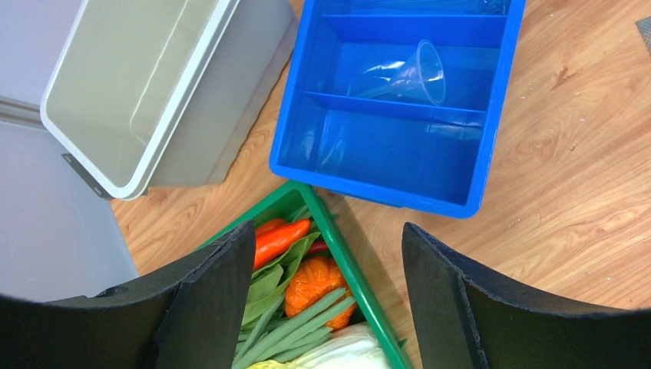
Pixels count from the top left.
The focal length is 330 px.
**Question:** What's the spatial distance between the point at <497, 241> and the point at <148, 157>?
[A] 0.35 meters
[B] 0.74 meters
**Answer:** A

**Question:** What's the depth to the point at <374, 264>?
[A] 0.59 meters
[B] 0.23 meters
[C] 0.94 meters
[D] 0.37 meters
**Answer:** D

**Question:** How much farther away does the point at <497, 241> sit than the point at <184, 354>?
[A] 0.07 meters
[B] 0.25 meters
[C] 0.46 meters
[D] 0.13 meters
**Answer:** B

**Question:** I'm trying to figure out if the point at <622, 349> or the point at <34, 224> is closer to the camera. Which?
[A] the point at <622, 349>
[B] the point at <34, 224>
**Answer:** A

**Question:** Report the depth difference of the point at <148, 157> with respect to the point at <454, 341>.
[A] 0.23 meters
[B] 0.15 meters
[C] 0.36 meters
[D] 0.10 meters
**Answer:** A

**Question:** Taking depth into account, what's the distance between the point at <454, 341> and the point at <622, 349>?
[A] 0.02 meters
[B] 0.05 meters
**Answer:** B

**Question:** How far is the point at <34, 224> away from the point at <374, 264>?
[A] 0.51 meters
[B] 1.05 meters
**Answer:** A

